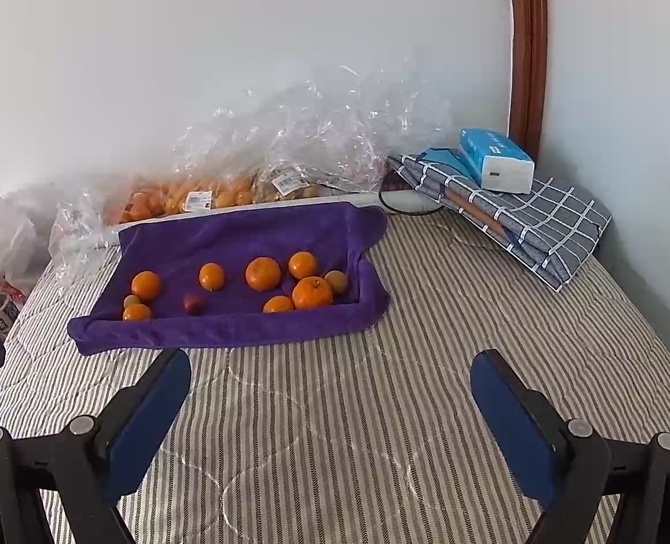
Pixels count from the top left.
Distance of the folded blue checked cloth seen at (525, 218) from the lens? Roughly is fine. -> Depth: 17 in.
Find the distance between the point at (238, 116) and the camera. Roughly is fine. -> About 22 in from the camera.
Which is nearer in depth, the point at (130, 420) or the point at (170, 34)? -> It looks like the point at (130, 420) is nearer.
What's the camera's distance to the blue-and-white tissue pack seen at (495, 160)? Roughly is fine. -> Looks like 19 in.
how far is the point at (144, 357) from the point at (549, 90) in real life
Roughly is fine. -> approx 32 in
